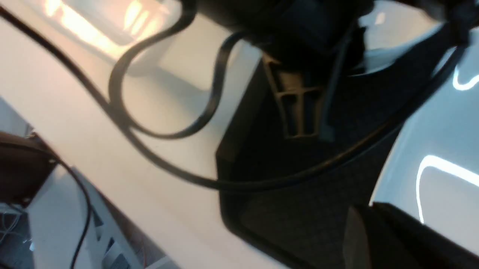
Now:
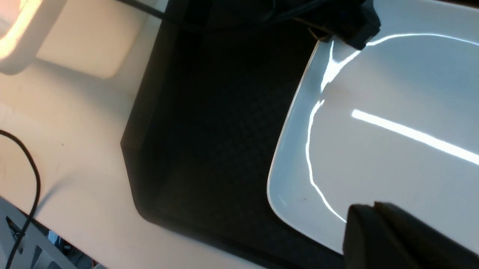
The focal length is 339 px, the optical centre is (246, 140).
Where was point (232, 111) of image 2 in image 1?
[330, 137]
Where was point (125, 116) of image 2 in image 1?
[221, 127]
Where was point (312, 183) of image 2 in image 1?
hidden
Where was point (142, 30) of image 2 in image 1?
[248, 47]
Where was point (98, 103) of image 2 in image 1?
[197, 112]
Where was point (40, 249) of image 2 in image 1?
[113, 241]
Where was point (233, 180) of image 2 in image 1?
[323, 207]
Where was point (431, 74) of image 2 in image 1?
out of view
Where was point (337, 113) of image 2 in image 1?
[450, 154]
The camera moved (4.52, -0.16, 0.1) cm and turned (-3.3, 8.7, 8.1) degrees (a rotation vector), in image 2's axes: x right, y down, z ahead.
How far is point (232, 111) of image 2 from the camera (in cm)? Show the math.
Same point in image 1: (330, 137)
Lens distortion: small
With the camera's turn undone = (330, 137) rotated by (3.3, -8.7, -8.1) degrees = (275, 110)
Disparity in x = 275 - 232 = 43 px
Pixels from centre = 275 - 246 = 29 px
Depth = (focal length * move right - pixels from centre * move ahead) / disparity = (339 * 4.52 - 29 * 0.1) / 43 = (1532.28 - 2.9) / 43 = 1529.38 / 43 = 35.6 cm
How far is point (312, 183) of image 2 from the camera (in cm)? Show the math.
Same point in image 1: hidden, so can't triangulate
Depth ~ 32.4 cm
